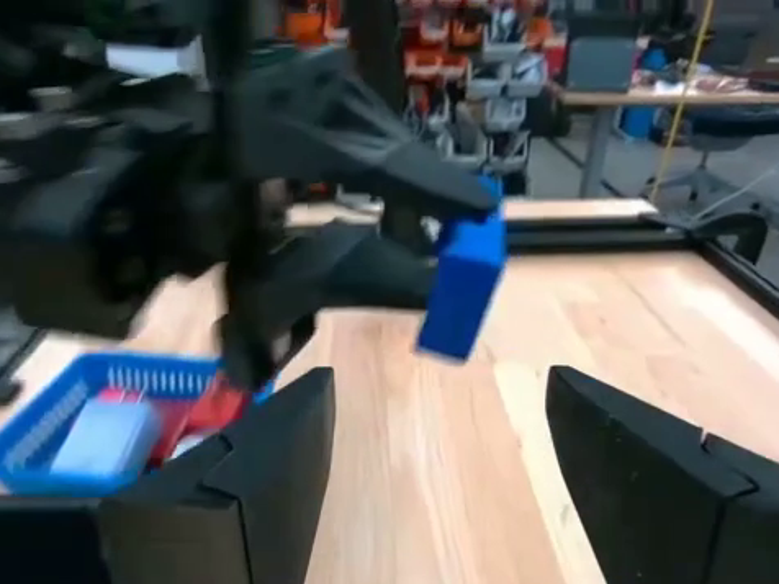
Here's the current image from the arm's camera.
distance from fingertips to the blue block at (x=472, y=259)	46 millimetres
